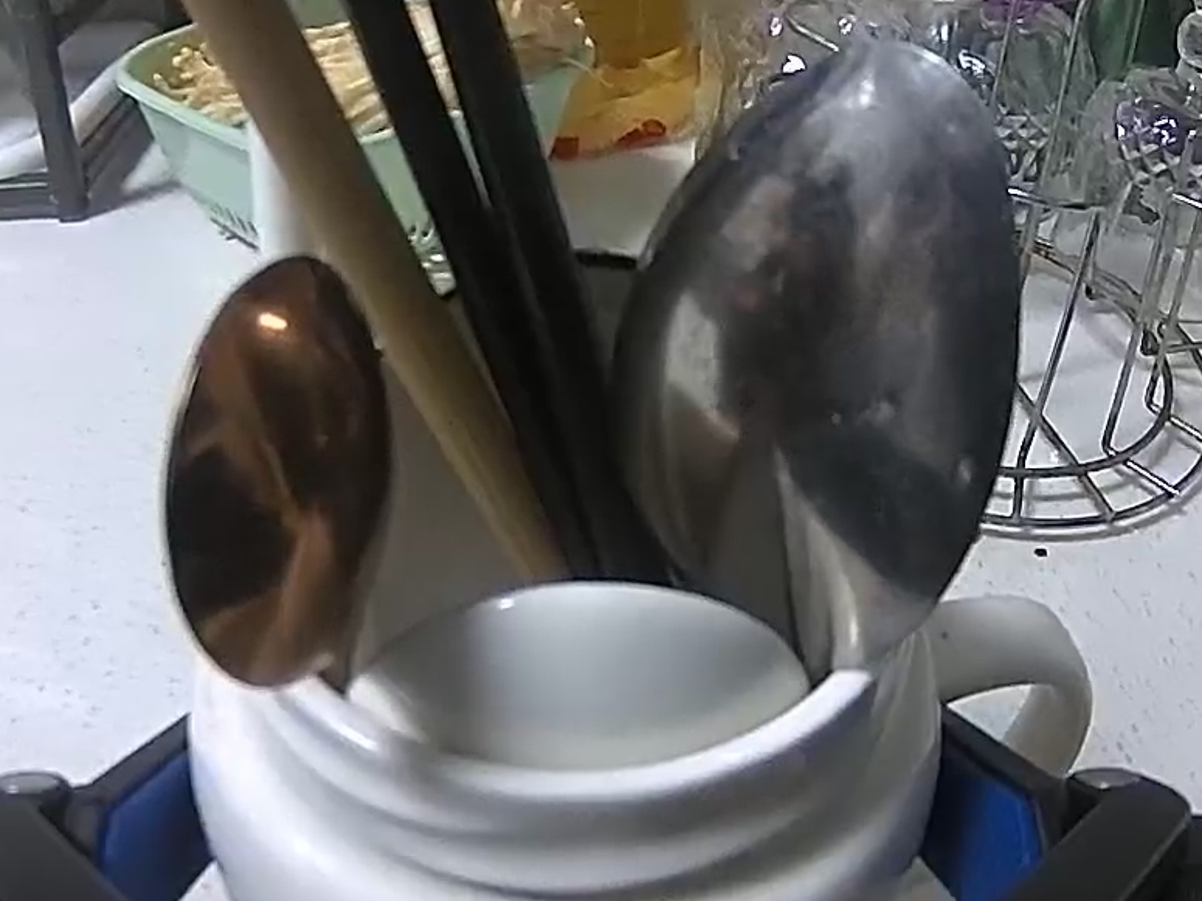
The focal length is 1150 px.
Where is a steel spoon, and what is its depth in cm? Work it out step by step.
Position in the image: (276, 487)
Edges: (244, 680), (314, 260)
Apparent size = √((314 - 244)² + (680 - 260)²) = 426 px
Real size ≈ 2.9 cm
Depth = focal length × real size / apparent size = 1150 × 2.9 / 426 = 7.8 cm
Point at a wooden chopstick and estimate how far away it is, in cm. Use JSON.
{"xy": [286, 115], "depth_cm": 7.3}
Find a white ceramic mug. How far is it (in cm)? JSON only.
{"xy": [405, 886], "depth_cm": 8.3}
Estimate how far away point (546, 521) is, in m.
0.087
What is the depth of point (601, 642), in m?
0.081
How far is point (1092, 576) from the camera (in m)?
0.272
